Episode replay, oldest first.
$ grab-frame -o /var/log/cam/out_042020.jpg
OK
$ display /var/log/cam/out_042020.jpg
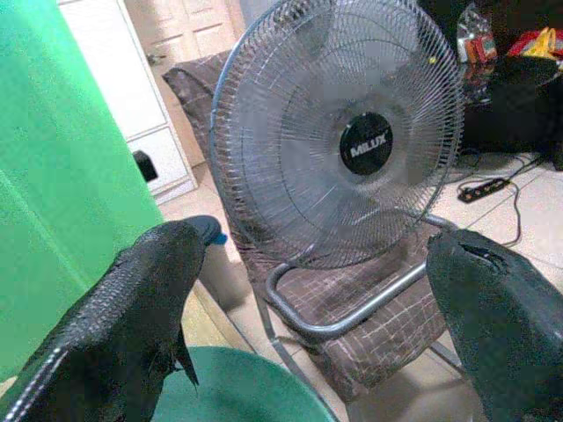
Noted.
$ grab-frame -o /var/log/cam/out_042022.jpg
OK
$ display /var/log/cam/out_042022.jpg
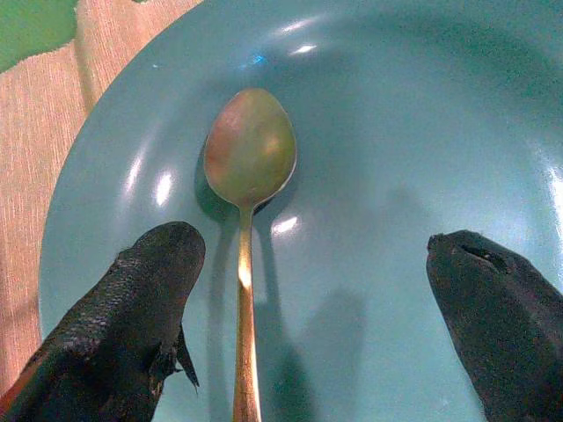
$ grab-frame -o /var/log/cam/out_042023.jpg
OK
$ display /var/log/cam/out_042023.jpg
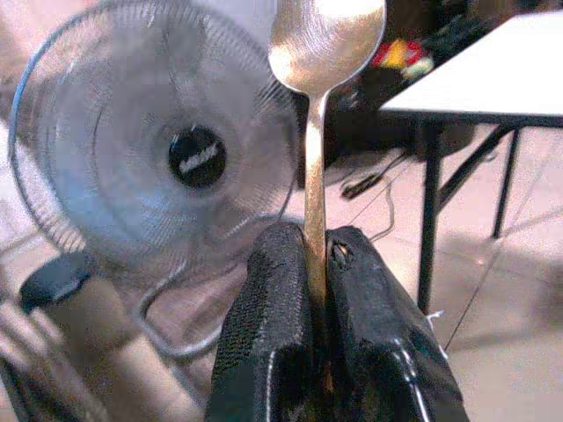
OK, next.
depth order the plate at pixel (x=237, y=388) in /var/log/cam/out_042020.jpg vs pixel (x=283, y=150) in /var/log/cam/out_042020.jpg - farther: pixel (x=283, y=150) in /var/log/cam/out_042020.jpg
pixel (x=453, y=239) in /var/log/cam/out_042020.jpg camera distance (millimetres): 92
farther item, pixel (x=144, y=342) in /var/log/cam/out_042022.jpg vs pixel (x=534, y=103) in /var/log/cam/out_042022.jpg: pixel (x=534, y=103) in /var/log/cam/out_042022.jpg
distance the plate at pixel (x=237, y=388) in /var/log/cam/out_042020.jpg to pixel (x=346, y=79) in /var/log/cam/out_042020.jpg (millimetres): 430
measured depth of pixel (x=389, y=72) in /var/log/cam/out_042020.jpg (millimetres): 541
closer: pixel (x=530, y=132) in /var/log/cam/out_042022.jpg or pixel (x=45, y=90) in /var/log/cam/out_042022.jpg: pixel (x=530, y=132) in /var/log/cam/out_042022.jpg
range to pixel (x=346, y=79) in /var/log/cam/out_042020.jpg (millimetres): 518
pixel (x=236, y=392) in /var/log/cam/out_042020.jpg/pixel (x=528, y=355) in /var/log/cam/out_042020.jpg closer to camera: pixel (x=528, y=355) in /var/log/cam/out_042020.jpg
